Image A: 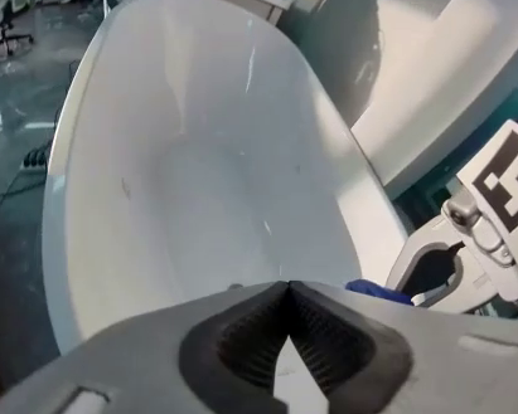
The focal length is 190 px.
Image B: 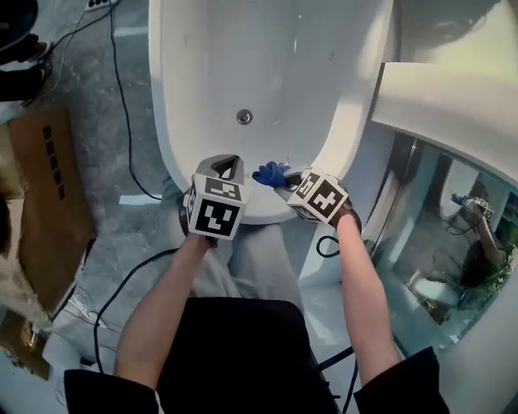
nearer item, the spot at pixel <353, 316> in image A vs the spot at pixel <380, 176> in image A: The spot at pixel <353, 316> in image A
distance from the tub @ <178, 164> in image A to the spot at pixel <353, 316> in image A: 80.9cm
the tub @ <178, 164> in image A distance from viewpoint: 75.1cm
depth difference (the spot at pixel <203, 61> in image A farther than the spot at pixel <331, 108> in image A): 15.9cm
